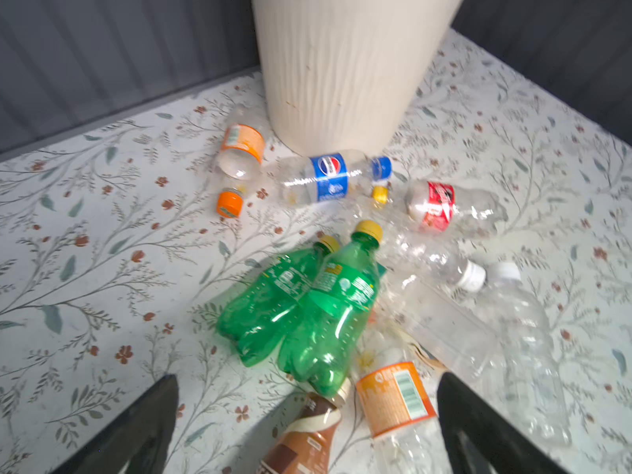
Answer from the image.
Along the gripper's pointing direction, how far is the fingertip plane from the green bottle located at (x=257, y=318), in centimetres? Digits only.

13.9

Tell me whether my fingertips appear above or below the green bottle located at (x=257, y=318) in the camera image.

below

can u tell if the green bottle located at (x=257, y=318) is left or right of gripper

left

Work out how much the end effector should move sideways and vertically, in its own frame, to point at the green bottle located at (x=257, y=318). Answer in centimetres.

4.6 to the left, then 9.6 down

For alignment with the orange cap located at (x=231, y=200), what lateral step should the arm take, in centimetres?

8.6 to the left

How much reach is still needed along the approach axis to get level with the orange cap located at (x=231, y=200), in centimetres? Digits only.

24.3

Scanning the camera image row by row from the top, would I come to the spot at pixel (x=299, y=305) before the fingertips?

yes

